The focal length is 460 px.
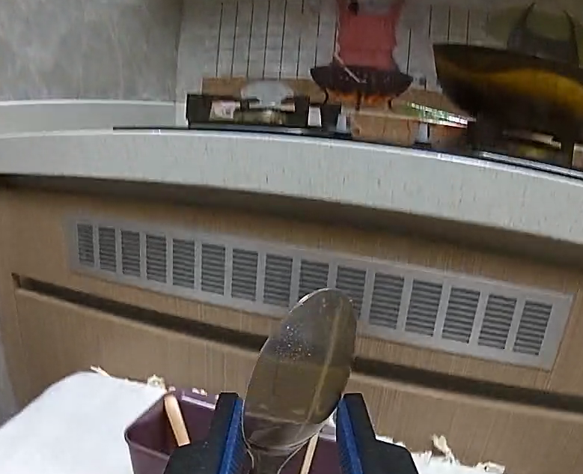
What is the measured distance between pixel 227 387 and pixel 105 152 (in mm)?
309

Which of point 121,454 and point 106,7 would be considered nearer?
point 121,454

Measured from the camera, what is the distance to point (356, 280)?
0.447 metres

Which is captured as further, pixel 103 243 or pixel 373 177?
pixel 103 243

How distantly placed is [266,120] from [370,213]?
347 millimetres

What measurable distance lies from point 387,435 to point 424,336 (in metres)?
0.129

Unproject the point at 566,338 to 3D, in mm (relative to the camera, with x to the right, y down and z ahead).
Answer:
(271, 93, 387)

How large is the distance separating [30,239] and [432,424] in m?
0.581

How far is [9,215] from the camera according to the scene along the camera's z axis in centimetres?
59.4

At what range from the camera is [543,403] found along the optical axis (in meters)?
0.414

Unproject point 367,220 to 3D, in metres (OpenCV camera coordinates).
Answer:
(0.072, -0.016, 0.432)

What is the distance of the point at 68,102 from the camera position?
2.440 ft

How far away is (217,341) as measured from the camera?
0.532 m

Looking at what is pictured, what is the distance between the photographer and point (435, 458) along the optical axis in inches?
17.59

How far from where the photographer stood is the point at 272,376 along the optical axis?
0.120 meters

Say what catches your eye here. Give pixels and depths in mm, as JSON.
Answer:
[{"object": "metal spoon", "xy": [304, 362], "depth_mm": 122}]

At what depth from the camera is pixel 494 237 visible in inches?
15.58
